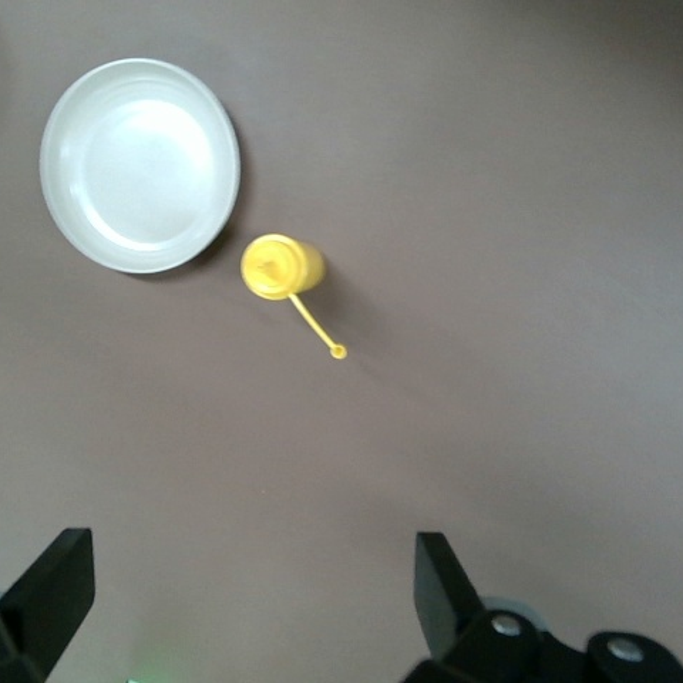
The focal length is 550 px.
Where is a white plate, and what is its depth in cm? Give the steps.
Location: (138, 164)
Endpoints: (140, 59), (140, 272)
Size in pixels = 272 - 59 = 213 px
Physical size ≈ 19.9 cm
Distance = focal length * physical size / size in pixels = 550 * 19.9 / 213 = 51.4 cm
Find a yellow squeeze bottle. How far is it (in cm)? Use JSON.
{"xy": [281, 266], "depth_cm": 39.0}
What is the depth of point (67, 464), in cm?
61.6
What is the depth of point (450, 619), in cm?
11.5
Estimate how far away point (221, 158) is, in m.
0.521
